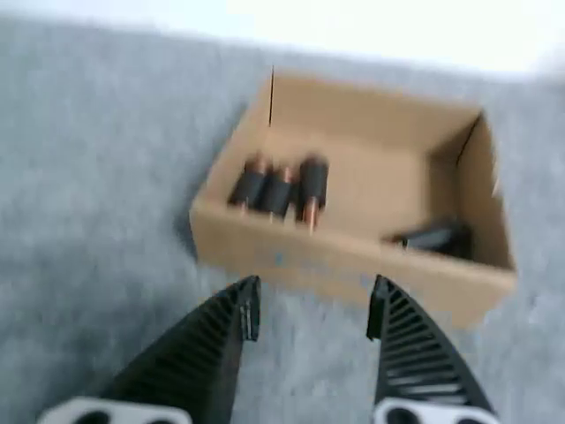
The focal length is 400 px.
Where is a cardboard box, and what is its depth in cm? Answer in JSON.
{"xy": [410, 159], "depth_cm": 30.0}
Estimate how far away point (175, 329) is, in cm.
9.8
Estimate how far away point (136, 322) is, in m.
0.20
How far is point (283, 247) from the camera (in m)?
0.19
